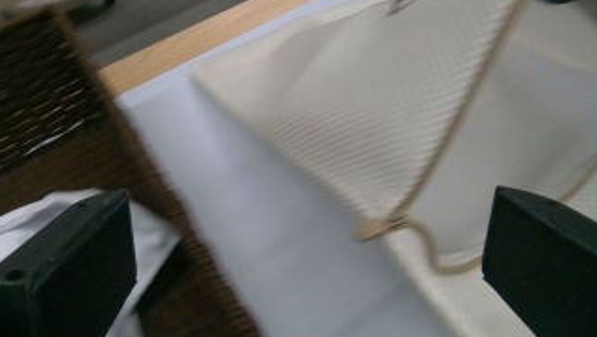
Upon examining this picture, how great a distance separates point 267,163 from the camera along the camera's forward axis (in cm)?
34.4

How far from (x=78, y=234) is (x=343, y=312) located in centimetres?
22.3

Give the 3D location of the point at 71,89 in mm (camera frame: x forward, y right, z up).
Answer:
(348, -204, 71)

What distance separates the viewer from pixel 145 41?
4.975ft

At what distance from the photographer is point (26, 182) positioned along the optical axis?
1.124 ft

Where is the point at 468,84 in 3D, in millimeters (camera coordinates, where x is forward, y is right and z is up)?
(200, 80, 40)

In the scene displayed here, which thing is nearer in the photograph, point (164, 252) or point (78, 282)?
point (78, 282)

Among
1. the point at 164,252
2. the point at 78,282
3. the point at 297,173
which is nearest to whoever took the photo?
the point at 78,282

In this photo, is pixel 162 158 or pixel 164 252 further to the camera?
pixel 162 158

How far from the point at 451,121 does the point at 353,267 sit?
5.11 inches

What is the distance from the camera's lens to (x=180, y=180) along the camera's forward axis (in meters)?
0.340

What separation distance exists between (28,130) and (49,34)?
92 millimetres

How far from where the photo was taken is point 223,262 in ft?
0.958

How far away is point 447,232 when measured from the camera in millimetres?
293

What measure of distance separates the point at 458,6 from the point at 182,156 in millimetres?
243

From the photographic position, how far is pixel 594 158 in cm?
31.3

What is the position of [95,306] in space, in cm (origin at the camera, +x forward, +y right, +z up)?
(7.3, -3.9, -2.7)

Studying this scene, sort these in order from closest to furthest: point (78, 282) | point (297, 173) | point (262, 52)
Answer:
point (78, 282)
point (297, 173)
point (262, 52)

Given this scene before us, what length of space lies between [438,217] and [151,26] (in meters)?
1.562

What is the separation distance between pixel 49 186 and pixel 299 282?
238mm

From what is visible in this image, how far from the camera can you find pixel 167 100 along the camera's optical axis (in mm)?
403

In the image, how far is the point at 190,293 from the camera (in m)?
0.272

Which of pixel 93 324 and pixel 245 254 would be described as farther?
pixel 245 254
